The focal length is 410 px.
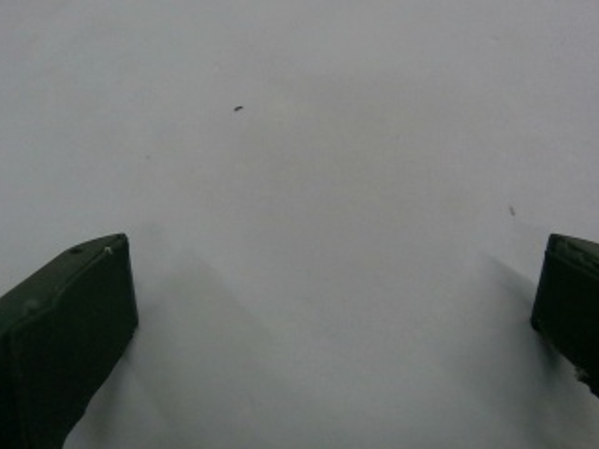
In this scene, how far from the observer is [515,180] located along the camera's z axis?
11.3cm

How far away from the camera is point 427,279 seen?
0.101 metres

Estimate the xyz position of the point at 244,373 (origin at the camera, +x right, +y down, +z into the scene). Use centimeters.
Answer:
(-1.2, 3.3, 9.1)

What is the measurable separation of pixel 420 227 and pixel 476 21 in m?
0.086

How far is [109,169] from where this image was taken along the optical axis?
0.115 meters

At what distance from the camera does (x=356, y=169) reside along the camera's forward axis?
4.52 inches

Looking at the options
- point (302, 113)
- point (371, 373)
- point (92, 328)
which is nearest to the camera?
point (92, 328)

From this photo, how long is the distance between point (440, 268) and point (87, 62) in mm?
128

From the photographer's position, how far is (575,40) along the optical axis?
0.138m

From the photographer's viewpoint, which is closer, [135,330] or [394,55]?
[135,330]

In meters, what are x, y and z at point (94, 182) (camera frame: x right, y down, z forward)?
(-0.057, -0.012, 0.113)

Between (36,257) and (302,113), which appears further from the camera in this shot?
(302,113)

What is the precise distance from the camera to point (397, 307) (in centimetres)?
9.7

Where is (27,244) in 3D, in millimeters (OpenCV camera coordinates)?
(-71, 5, 105)

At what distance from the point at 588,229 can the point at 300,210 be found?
7.6 cm

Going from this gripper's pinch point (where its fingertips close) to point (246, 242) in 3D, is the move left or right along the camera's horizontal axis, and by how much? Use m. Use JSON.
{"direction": "left", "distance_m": 0.022}

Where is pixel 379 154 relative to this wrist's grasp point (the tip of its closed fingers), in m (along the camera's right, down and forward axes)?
(0.015, -0.027, 0.005)

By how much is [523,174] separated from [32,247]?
0.439ft

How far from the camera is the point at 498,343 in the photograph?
9.4cm

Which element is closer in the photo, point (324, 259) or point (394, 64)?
point (324, 259)

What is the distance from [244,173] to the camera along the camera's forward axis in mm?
114

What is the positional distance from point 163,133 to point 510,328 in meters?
0.106

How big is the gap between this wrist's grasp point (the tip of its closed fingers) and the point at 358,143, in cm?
3.2

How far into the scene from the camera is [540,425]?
8.6cm

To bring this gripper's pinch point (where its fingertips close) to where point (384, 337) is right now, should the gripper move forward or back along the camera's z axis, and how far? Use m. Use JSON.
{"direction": "back", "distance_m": 0.018}

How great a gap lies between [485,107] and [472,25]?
0.122 ft

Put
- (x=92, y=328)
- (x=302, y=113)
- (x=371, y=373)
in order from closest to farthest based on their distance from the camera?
(x=92, y=328), (x=371, y=373), (x=302, y=113)
